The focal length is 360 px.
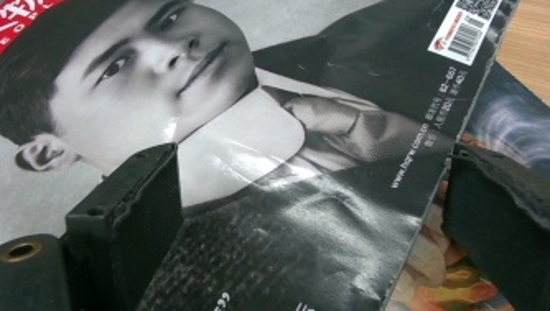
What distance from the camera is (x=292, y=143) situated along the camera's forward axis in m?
0.097

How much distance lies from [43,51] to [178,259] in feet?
0.486

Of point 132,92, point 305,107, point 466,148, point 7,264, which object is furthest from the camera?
point 132,92

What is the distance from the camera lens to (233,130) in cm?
10.3

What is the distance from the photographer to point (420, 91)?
9.7 cm

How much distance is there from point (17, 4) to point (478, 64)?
0.243m

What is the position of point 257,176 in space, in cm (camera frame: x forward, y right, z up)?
(9.3, -0.4, -0.5)

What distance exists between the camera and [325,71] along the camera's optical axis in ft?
0.355

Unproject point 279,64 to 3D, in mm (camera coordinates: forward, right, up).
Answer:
(116, 1, 30)

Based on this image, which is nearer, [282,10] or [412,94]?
[412,94]

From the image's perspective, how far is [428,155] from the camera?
0.087m

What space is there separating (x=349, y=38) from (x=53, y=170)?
0.107m

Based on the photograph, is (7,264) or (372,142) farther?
(372,142)

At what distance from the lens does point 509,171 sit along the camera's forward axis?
0.226 ft

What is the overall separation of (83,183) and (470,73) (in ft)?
0.414

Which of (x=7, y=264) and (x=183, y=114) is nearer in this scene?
(x=7, y=264)

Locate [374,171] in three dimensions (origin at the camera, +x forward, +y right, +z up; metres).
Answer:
(0.088, 0.025, -0.004)

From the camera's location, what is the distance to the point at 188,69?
0.424ft

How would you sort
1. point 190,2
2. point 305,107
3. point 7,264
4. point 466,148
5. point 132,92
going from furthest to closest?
point 190,2, point 132,92, point 305,107, point 466,148, point 7,264

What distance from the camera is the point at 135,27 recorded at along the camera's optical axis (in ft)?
0.541

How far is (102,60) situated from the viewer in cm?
15.7

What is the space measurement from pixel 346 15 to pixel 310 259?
87 mm
